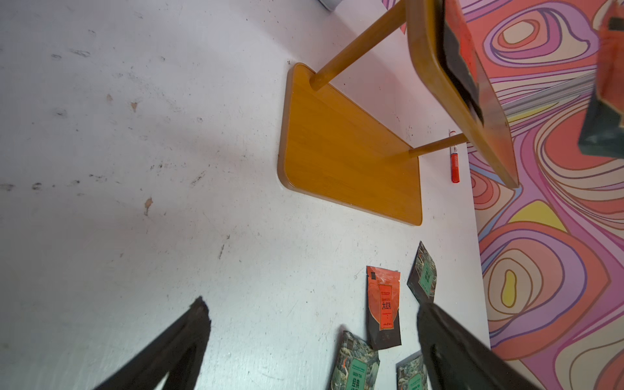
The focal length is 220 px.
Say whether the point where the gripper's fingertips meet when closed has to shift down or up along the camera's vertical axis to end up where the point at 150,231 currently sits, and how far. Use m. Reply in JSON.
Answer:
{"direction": "up", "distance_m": 0.026}

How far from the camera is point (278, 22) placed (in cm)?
24.2

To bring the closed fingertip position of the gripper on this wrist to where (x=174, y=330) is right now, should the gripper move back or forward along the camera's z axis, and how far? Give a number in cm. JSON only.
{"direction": "back", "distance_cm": 2.1}

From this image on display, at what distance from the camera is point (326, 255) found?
23.6 centimetres

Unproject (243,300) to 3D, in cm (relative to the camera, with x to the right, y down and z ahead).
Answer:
(-5.5, 8.0, 17.1)

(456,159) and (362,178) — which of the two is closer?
(362,178)

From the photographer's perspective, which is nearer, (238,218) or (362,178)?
(238,218)

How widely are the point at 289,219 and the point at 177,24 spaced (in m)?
0.18

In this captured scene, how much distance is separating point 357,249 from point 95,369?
0.23 metres

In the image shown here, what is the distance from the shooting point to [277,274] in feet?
0.64

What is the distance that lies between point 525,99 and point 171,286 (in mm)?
982

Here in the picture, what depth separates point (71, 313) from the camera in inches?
4.46

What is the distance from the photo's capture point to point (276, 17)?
0.24 m

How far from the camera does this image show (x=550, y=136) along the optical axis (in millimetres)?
632

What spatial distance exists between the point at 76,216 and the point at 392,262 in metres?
0.33

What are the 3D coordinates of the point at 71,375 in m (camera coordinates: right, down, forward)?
(-0.123, 0.088, 0.110)

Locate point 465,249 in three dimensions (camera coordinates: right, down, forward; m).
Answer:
(0.381, 0.134, 0.544)

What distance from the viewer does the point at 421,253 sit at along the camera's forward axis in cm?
37.9

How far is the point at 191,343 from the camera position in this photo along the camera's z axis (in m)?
0.08

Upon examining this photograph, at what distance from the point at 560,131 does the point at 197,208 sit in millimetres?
930

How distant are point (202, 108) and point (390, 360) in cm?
34.4

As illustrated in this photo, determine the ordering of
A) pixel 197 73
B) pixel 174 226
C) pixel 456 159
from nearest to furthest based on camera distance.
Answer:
pixel 174 226 < pixel 197 73 < pixel 456 159

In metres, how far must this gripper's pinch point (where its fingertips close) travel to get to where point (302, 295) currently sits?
0.12

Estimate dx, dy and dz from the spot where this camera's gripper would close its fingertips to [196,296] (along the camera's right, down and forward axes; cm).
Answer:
(-8.1, 1.8, 5.6)

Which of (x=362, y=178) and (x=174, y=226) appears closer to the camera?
(x=174, y=226)

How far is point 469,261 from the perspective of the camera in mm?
549

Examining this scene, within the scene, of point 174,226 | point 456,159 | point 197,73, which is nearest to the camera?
point 174,226
